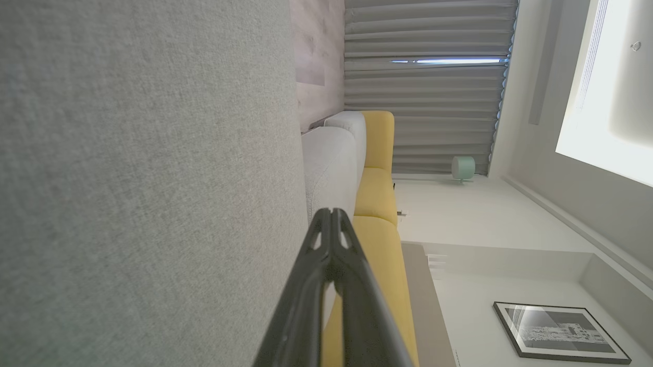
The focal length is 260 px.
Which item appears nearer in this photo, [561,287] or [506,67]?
[561,287]

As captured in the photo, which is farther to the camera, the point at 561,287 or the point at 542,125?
the point at 542,125

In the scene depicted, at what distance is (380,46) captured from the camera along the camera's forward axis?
330.0cm

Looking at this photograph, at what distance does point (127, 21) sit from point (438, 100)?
3.752 meters

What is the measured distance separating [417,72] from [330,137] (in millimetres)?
2681

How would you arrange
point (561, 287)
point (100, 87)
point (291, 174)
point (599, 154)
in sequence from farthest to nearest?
point (599, 154), point (561, 287), point (291, 174), point (100, 87)

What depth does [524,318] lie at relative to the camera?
151.4 cm

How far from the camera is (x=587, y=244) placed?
183.8 cm

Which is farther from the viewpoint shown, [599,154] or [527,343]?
[599,154]

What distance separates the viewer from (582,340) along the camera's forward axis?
1.348 m

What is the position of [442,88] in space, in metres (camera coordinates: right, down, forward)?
(1.505, -1.240, 3.313)

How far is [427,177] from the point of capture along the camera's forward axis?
3535mm

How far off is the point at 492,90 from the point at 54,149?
400.5 centimetres

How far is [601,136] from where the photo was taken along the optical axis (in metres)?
2.162

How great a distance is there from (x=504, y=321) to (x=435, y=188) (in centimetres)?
181.6

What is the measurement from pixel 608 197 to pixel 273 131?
9.456 feet

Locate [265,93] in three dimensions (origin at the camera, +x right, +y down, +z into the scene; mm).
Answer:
(-60, -88, 251)

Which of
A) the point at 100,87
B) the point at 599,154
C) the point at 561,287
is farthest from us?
the point at 599,154

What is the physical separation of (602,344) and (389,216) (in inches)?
57.07

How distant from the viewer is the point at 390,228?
5.383ft

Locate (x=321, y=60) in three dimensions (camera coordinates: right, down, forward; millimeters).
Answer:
(-37, -1019, 2143)

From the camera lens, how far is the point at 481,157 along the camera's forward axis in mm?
3493

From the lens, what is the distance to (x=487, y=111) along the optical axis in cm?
329.5
